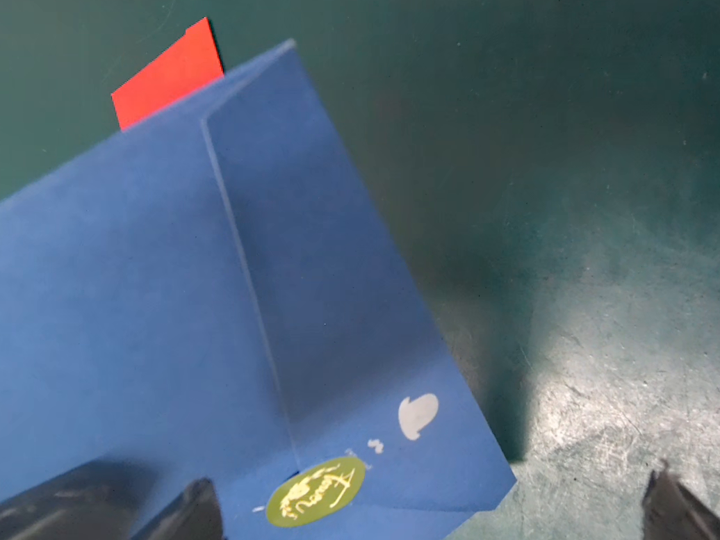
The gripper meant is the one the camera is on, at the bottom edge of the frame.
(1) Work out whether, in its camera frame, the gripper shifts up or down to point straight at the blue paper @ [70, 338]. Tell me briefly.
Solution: Go up to aim at the blue paper @ [70, 338].
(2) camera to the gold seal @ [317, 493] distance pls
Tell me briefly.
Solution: It's 14.1 centimetres away.
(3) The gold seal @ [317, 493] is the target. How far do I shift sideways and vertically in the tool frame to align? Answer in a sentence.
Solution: It's 3.3 centimetres to the left and 3.9 centimetres down in the gripper's frame.
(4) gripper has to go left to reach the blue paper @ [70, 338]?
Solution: Yes.
